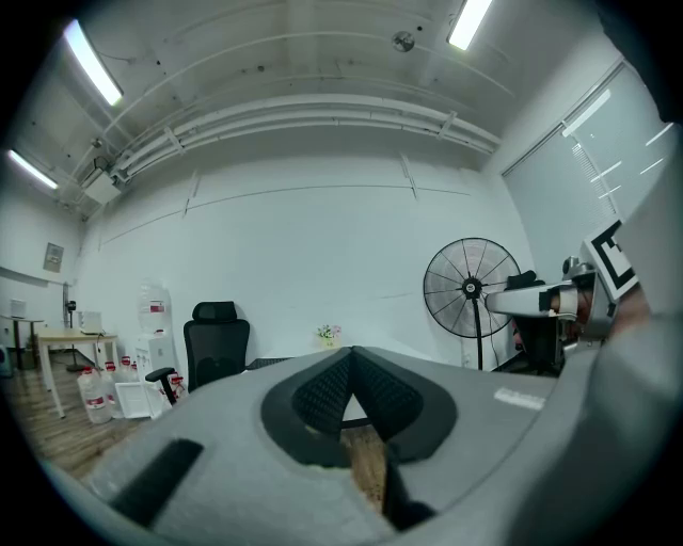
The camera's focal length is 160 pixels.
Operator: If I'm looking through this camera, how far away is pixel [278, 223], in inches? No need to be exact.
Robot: I'd estimate 51 in.
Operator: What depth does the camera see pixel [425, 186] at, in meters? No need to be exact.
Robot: Maybe 1.54 m.
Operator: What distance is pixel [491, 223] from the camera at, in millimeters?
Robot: The depth is 1561 mm.
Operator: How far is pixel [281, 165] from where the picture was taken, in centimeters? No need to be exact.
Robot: Roughly 143 cm.
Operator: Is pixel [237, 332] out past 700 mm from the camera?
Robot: Yes.
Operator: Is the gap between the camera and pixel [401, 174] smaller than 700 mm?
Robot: No.
